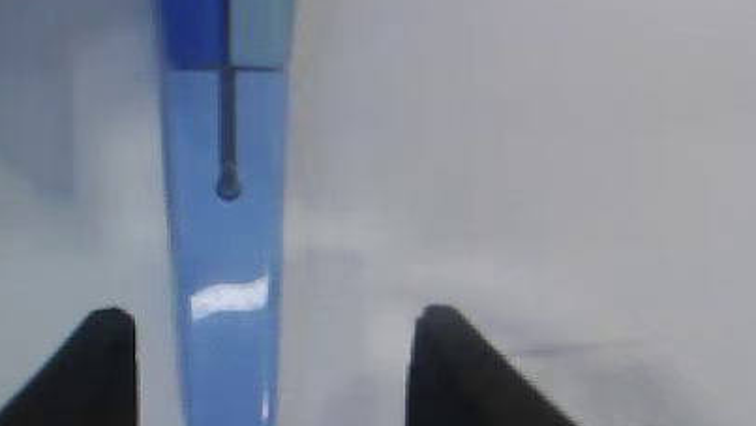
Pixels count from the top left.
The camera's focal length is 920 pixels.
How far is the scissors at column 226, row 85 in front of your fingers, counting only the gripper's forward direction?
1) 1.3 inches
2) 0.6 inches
1
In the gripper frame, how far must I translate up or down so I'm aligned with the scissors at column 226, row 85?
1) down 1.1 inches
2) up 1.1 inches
2
